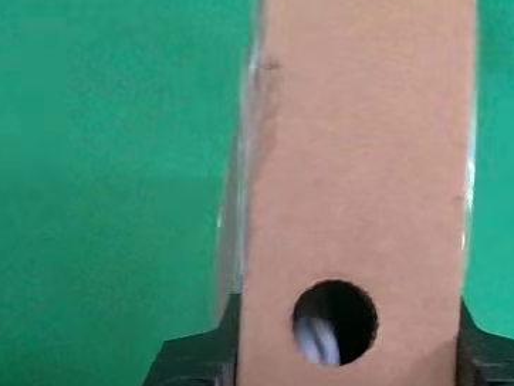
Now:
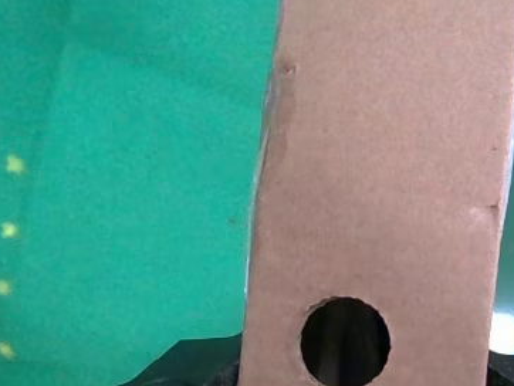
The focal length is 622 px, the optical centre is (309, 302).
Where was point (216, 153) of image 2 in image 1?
out of view
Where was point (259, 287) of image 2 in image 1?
moved
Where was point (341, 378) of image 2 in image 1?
moved
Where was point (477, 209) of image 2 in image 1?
moved
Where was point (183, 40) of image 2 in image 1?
out of view
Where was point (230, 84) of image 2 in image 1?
out of view
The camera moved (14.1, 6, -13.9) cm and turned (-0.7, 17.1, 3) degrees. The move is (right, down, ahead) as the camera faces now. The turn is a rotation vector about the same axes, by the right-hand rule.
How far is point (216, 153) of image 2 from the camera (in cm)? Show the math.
In image 1: out of view, so can't triangulate
Estimated depth ~ 59.4 cm
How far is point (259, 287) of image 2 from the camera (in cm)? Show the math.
In image 1: it moved, so can't triangulate
Estimated depth ~ 12.4 cm
